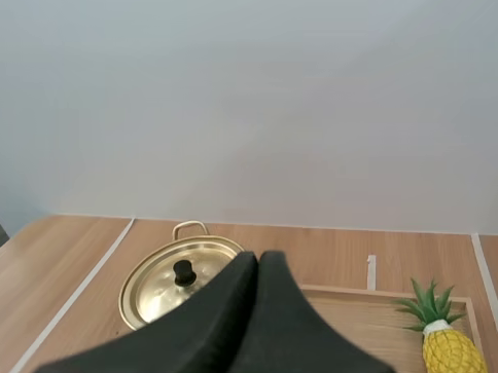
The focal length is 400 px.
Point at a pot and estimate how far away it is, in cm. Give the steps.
Position in the image: (180, 286)
Opposite edges: (123, 319), (212, 235)
Size in the image = √((212 − 123)² + (319 − 235)²) = 122 px
True size ≈ 15.9 cm
Depth = focal length × true size / size in the image = 400 × 15.9 / 122 = 52.1 cm
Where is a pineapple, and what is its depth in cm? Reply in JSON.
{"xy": [452, 358], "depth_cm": 40.8}
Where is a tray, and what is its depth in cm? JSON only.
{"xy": [376, 318], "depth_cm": 52.1}
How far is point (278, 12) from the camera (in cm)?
51.0
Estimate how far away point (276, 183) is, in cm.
66.4
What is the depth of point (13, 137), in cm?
70.6
